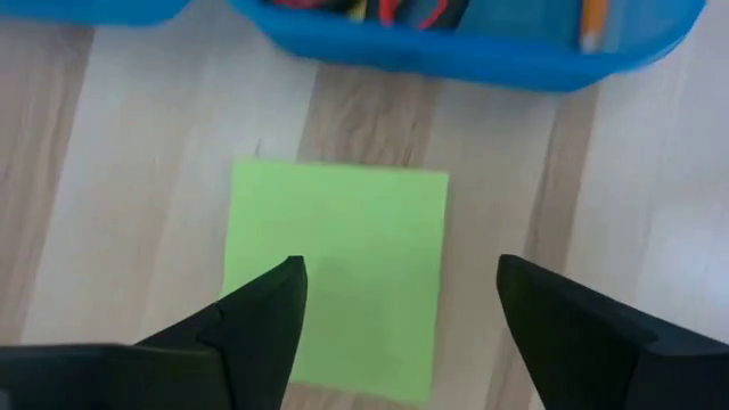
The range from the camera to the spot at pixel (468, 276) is 14.2 centimeters.
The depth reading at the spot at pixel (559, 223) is 14.1 centimeters.
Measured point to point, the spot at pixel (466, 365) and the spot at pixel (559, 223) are 6.5 centimeters apart.
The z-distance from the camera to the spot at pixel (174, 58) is 14.3 centimeters.
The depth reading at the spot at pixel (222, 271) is 14.2 centimeters.
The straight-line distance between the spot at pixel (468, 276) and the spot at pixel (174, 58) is 14.2 centimeters.
